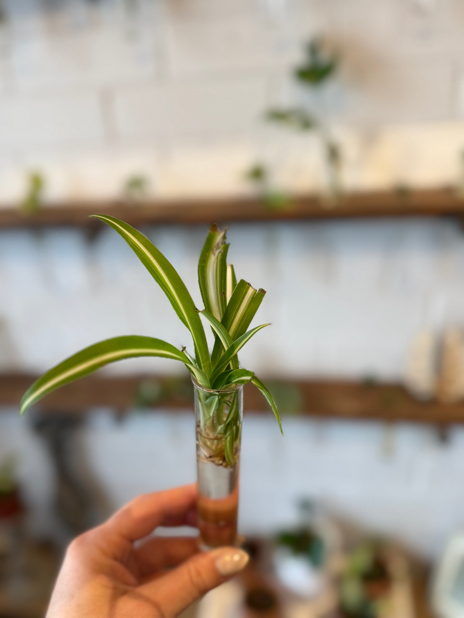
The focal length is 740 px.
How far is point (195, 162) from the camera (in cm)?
64.9
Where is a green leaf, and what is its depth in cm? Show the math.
Pixel: (96, 362)
Opposite edges: (22, 398), (164, 341)
Apparent span = sqrt((164 - 22)^2 + (398 - 341)^2) = 153 px
Real span: about 7.4 cm
Depth = focal length * real span / apparent span = 740 * 7.4 / 153 = 35.8 cm
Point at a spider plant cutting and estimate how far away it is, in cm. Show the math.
Pixel: (201, 366)
Opposite edges: (136, 230), (228, 541)
Apparent span = sqrt((228 - 136)^2 + (541 - 230)^2) = 324 px
Real span: about 17.8 cm
Depth = focal length * real span / apparent span = 740 * 17.8 / 324 = 40.7 cm
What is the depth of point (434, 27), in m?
0.577
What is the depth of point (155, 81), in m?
0.620
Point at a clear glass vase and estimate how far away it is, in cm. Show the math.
Pixel: (218, 463)
Opposite edges: (216, 547), (218, 391)
Apparent span = sqrt((218 - 216)^2 + (547 - 391)^2) = 156 px
Real span: about 9.2 cm
Depth = focal length * real span / apparent span = 740 * 9.2 / 156 = 43.6 cm
